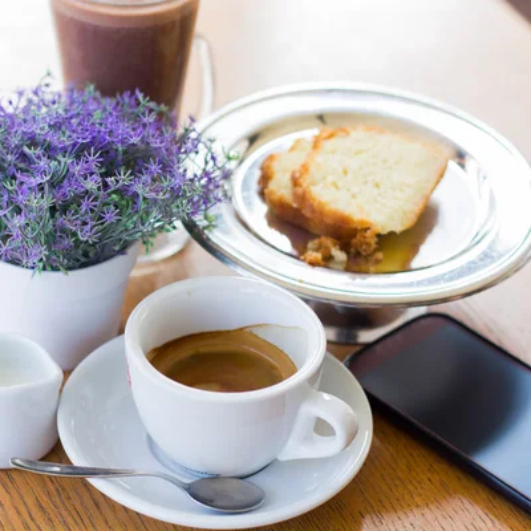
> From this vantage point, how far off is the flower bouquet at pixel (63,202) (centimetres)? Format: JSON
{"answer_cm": 67.5}
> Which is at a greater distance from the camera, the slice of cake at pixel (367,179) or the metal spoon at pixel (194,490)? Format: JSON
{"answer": "slice of cake"}
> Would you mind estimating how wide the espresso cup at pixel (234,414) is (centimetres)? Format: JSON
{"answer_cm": 8.8}
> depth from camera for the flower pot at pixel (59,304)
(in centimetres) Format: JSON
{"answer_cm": 71.1}
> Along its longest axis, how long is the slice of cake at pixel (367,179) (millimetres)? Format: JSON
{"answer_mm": 91}
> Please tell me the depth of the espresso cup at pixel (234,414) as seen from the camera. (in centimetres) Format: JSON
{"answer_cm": 63.3}
